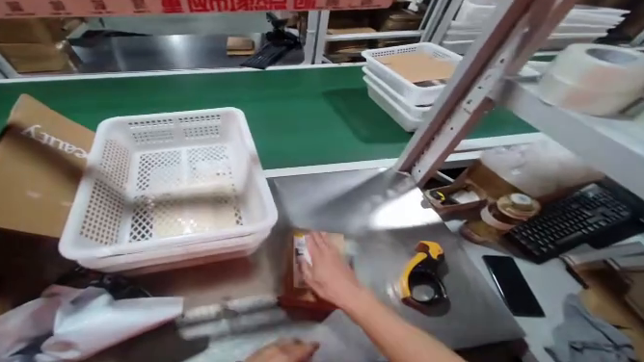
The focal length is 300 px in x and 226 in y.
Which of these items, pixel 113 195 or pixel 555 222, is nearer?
pixel 113 195

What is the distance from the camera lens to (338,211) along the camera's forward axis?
1073 mm

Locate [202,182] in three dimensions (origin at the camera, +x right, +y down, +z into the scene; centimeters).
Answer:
(-29.8, 0.7, 73.0)

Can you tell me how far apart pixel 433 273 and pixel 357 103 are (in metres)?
1.090

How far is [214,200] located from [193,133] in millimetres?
274

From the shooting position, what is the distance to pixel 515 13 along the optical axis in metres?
0.728

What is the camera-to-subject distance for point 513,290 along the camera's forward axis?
3.049 feet

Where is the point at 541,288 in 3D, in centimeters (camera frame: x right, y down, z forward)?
(56.5, 36.0, 96.1)

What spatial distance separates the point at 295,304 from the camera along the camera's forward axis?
0.711 m

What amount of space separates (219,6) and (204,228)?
1.855ft

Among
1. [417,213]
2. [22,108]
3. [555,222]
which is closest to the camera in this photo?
[22,108]

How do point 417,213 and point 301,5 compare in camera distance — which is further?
point 417,213

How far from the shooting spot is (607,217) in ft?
6.037

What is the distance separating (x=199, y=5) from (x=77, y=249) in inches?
22.56

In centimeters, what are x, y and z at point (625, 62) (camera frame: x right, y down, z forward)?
(69.4, -36.9, 76.0)

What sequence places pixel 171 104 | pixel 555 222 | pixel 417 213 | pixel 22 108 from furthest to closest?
pixel 555 222 > pixel 171 104 > pixel 417 213 > pixel 22 108

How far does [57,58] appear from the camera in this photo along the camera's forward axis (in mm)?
1435

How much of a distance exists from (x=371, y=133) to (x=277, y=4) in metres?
0.965

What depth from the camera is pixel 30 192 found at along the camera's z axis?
44.3 cm

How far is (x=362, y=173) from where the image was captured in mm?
1179

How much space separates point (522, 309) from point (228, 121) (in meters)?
0.975

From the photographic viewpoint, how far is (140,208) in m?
0.646
